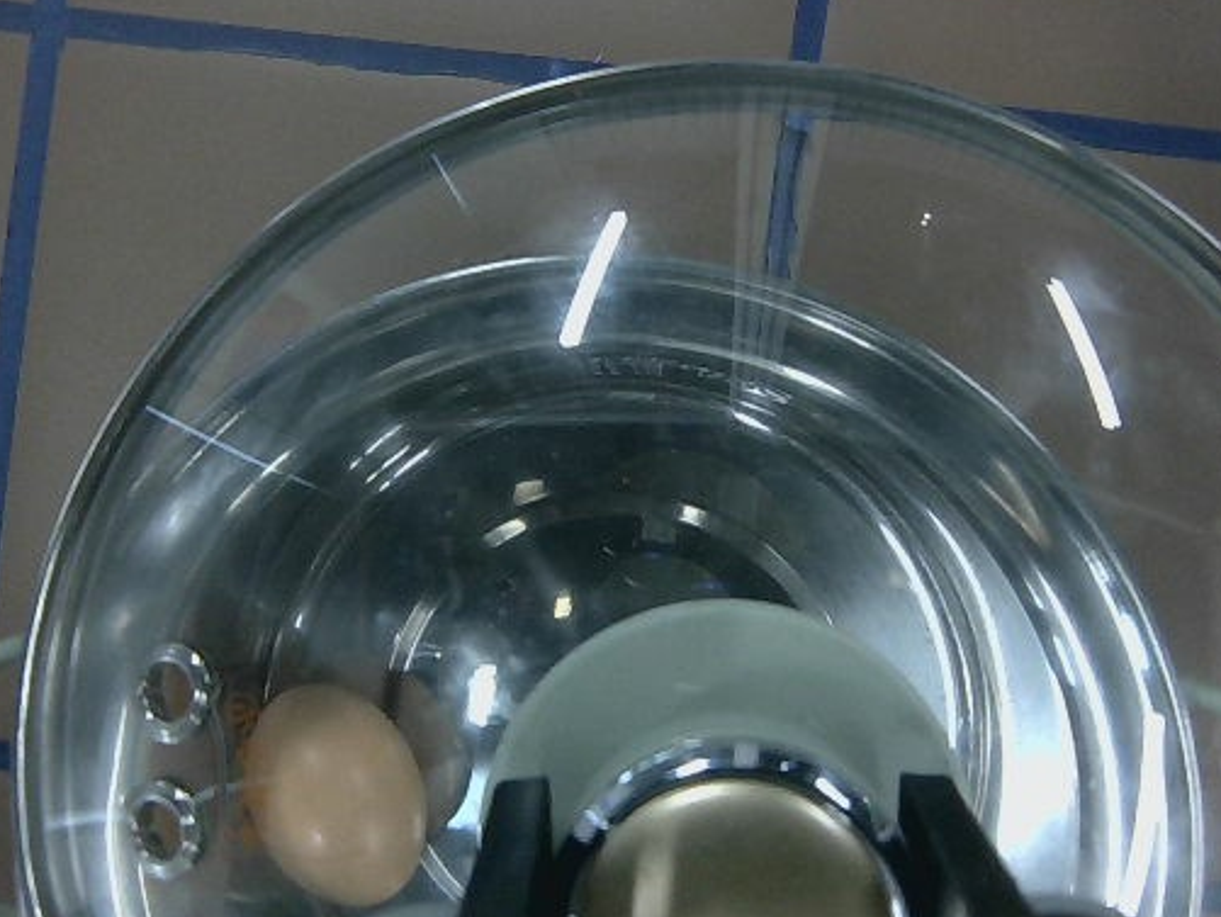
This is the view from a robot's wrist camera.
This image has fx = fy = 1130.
If someone at the camera is told to take the rightmost of the two, which do they pick, the lid or the egg near (332, 779)? the lid
Told to pick the object farther right in the photo, which should the robot choose: the egg near (332, 779) or the lid? the lid
If rows were numbered upward starting from the bottom edge, which of the lid or the egg near (332, 779) would be in a lower-numbered row? the egg
